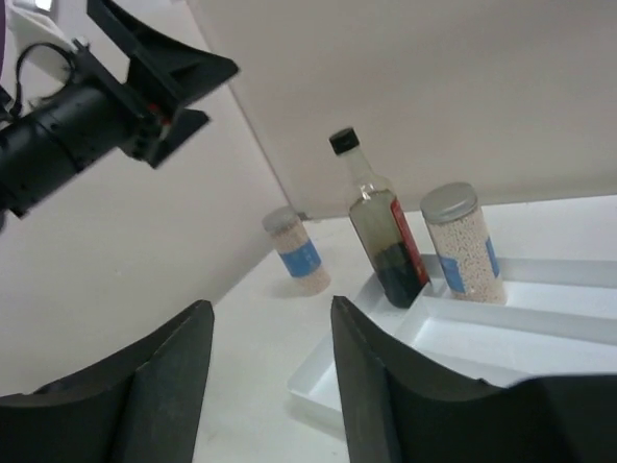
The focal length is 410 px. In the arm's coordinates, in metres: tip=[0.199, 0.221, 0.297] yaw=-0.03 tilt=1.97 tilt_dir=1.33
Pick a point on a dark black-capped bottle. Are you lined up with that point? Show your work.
Dark black-capped bottle: pixel (379, 235)
Spot straight below the gripper: below the picture
Error right in the picture ≈ 0.059 m
Error up in the picture ≈ 0.340 m
Picture right, in the arm's axes = (cos(yaw), sin(yaw)) = (cos(-0.03), sin(-0.03)) = (1.000, -0.030)
Picture up, in the arm's axes = (-sin(yaw), cos(yaw)) = (0.030, 1.000)
Move = error right × picture right + error up × picture up = 0.059 × (1.000, -0.030) + 0.340 × (0.030, 1.000) = (0.069, 0.338) m
Goal = tip + move = (0.199, 0.221) + (0.069, 0.338) = (0.268, 0.559) m
Distance to move = √(0.069² + 0.338²) = 0.345 m
Lined up (within 0.02 m)? 0.345 ≥ 0.02, so no
